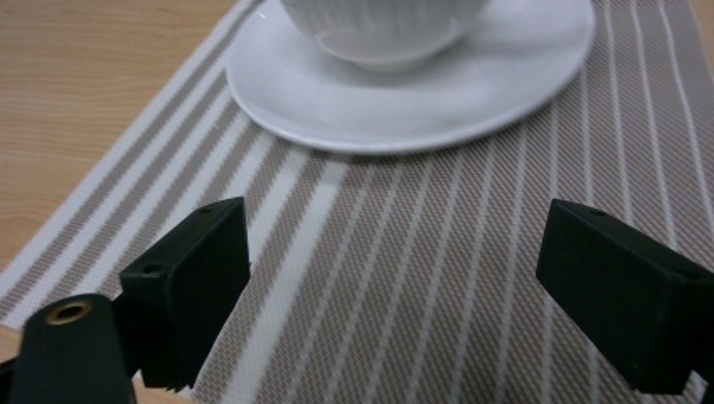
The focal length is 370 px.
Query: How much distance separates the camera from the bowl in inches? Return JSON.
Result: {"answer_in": 6.4}
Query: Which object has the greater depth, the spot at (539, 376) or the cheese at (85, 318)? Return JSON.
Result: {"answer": null}
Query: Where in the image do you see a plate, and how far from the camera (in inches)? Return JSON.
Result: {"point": [404, 110], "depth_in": 7.3}
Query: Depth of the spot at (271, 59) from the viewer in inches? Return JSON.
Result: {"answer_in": 8.7}
